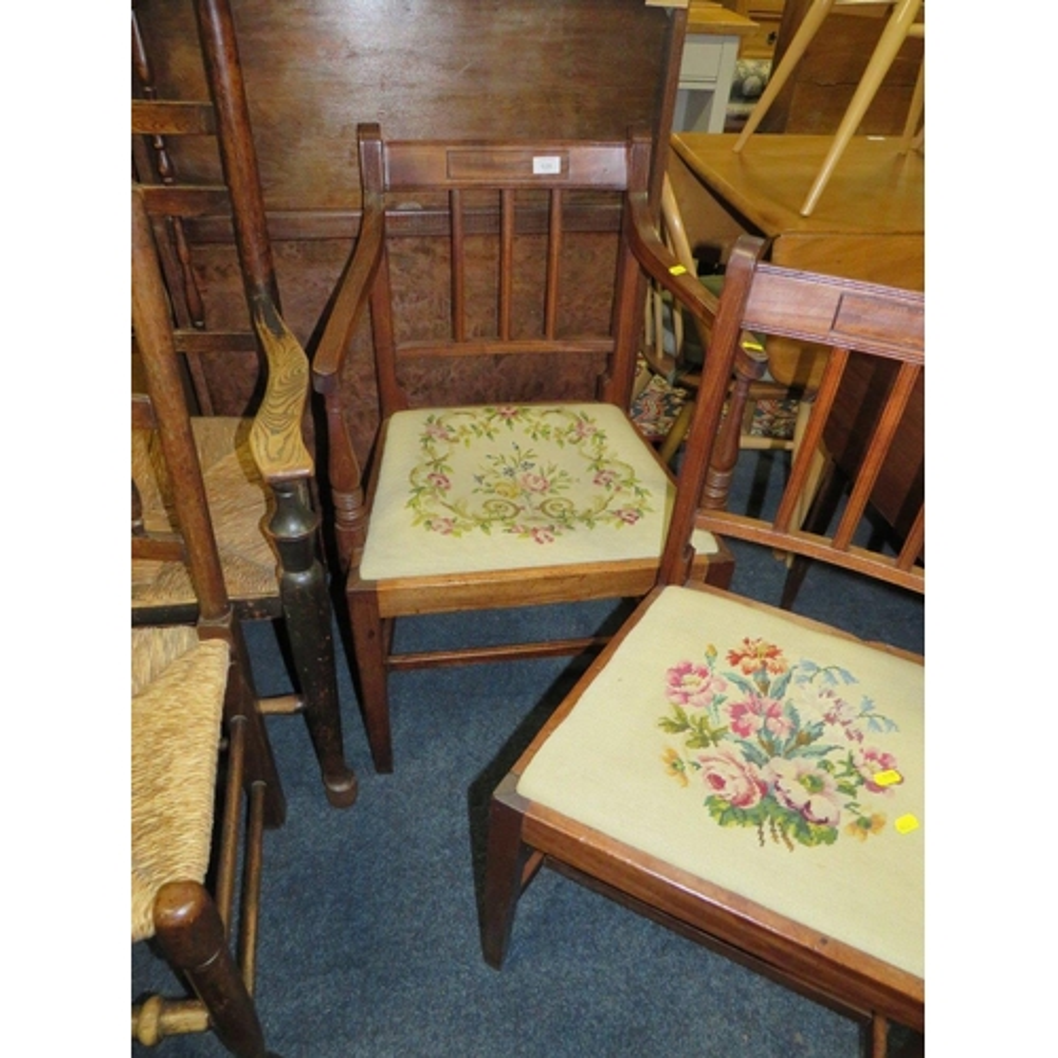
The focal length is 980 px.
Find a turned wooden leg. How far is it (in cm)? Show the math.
Pixel: (312, 635)
Edge pixels: (286, 483), (341, 805)
Span in pixels = sqrt((341 - 286)^2 + (805 - 483)^2) = 327 px
Actual span ≈ 38.2 cm
Depth = focal length * actual span / span in pixels = 980 * 38.2 / 327 = 114.5 cm
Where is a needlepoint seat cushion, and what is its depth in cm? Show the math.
Pixel: (758, 764)
Edge pixels: (602, 676), (923, 862)
Span in pixels = sqrt((923 - 602)^2 + (862 - 676)^2) = 371 px
Actual span ≈ 37.8 cm
Depth = focal length * actual span / span in pixels = 980 * 37.8 / 371 = 99.8 cm
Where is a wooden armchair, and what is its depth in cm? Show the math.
Pixel: (530, 417)
Edge pixels: (390, 767), (511, 144)
Span in pixels = sqrt((511 - 390)^2 + (767 - 144)^2) = 635 px
Actual span ≈ 89.5 cm
Depth = focal length * actual span / span in pixels = 980 * 89.5 / 635 = 138.1 cm
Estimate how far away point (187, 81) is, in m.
1.347
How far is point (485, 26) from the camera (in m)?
1.363
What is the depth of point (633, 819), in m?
0.947
